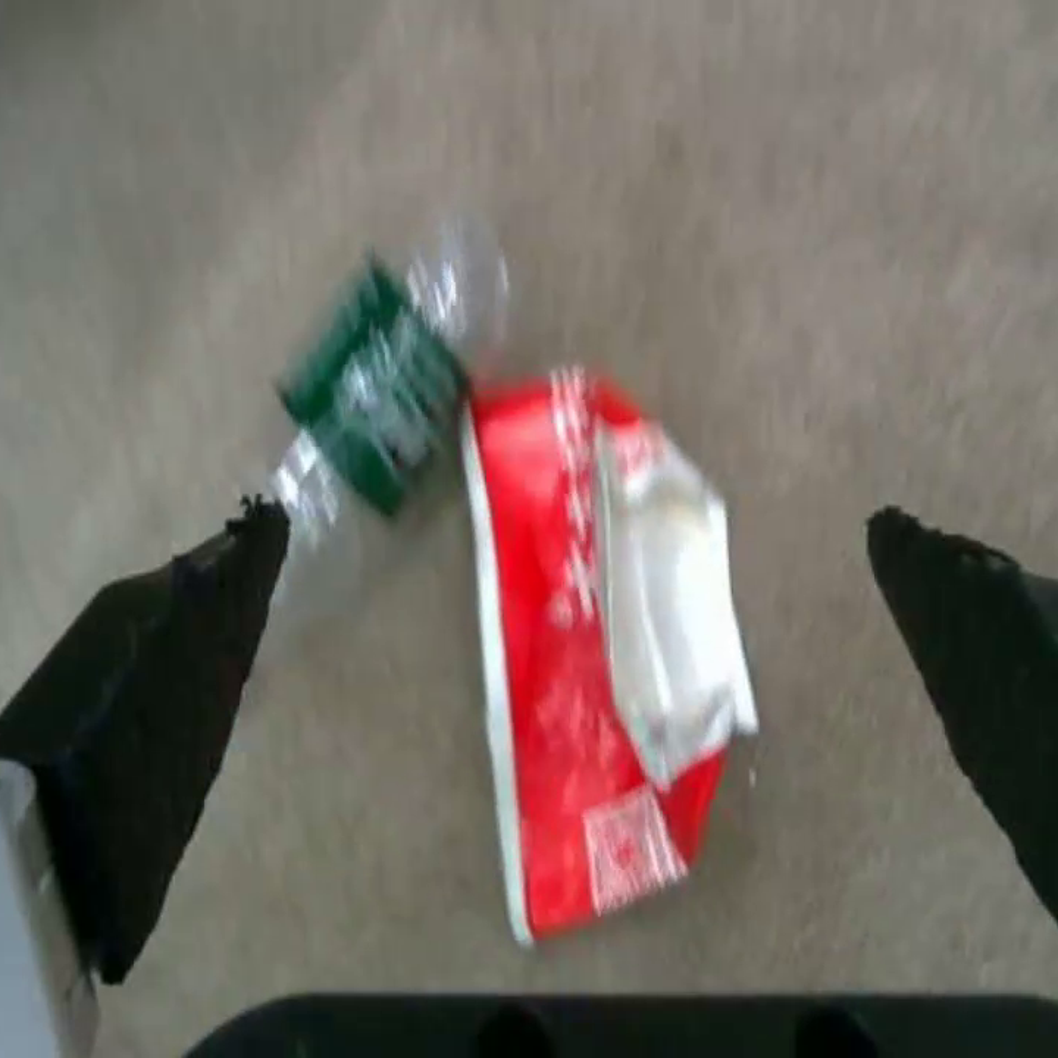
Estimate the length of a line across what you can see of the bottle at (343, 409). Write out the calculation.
True size ≈ 7.4 cm
Opposite edges: (283, 379), (450, 462)
Size in the image = sqrt((450 - 283)^2 + (462 - 379)^2) = 186 px
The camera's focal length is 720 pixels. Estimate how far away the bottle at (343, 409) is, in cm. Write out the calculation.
Distance from the camera = focal length * true size / size in the image = 720 * 7.4 / 186 = 28.6 cm
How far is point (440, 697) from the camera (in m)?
0.29
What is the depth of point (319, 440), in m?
0.27
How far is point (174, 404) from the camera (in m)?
0.33
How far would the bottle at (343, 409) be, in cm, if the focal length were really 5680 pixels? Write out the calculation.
Distance from the camera = focal length * true size / size in the image = 5680 * 7.4 / 186 = 226.0 cm
